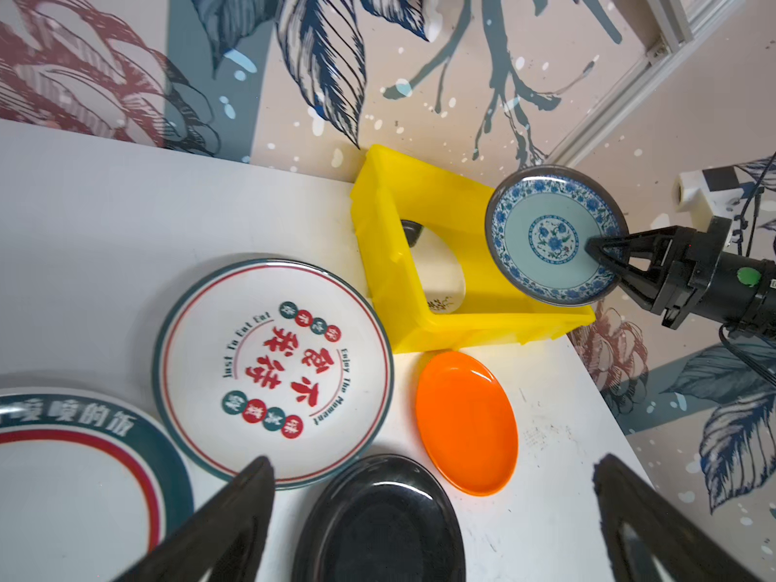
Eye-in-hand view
Camera-relative depth: does the round glossy black plate located at <381, 532> move closer or farther to get to the yellow plastic bin located at <404, 188>?
=> farther
To close up the space between the gripper and the yellow plastic bin located at <404, 188>, which way should the gripper move sideways?
=> left
Horizontally in the photo, is the path from the glossy round HAO WEI plate located at <275, 358> to the yellow plastic bin located at <404, 188> to the right or to the left?
=> right
